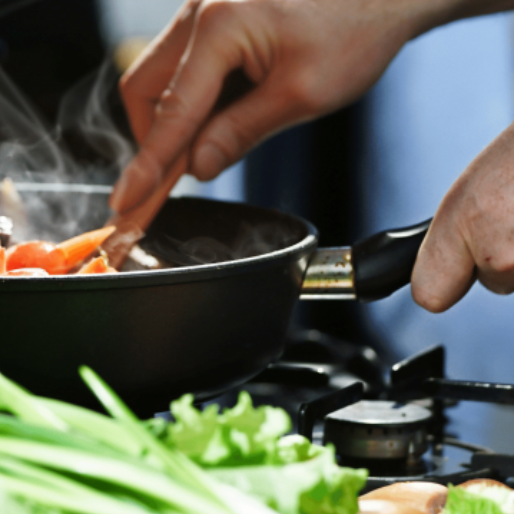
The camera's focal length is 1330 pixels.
width (the pan handle at (365, 267)):
28 mm.
the burner cap camera depth:
634 mm.
the burner cap span:
49 mm.
distance the stove burner at (418, 421) to the burner cap at (378, 431):
23 mm.
